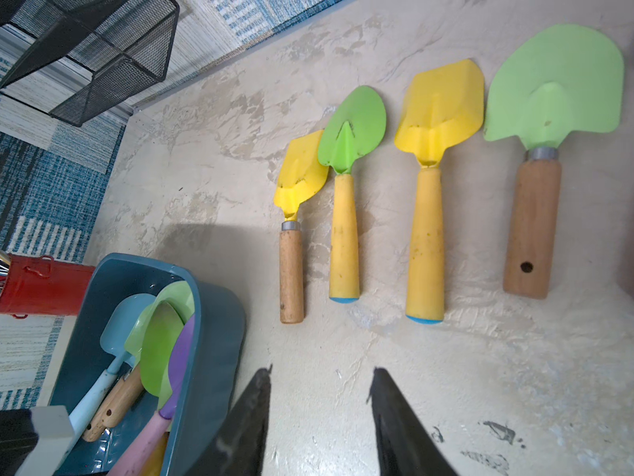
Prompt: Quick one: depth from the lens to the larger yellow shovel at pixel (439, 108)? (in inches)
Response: 8.0 in

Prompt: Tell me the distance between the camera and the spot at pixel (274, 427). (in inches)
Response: 9.5 in

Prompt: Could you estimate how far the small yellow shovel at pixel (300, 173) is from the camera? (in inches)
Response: 10.4 in

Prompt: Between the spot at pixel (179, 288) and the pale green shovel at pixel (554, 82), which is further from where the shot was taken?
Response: the spot at pixel (179, 288)

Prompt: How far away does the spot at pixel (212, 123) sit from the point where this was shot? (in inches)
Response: 17.0 in

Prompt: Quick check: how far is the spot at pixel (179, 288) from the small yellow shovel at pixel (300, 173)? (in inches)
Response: 7.8 in

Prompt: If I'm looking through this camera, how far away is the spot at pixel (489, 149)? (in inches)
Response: 8.0 in

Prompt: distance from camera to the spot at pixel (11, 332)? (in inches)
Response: 22.0 in

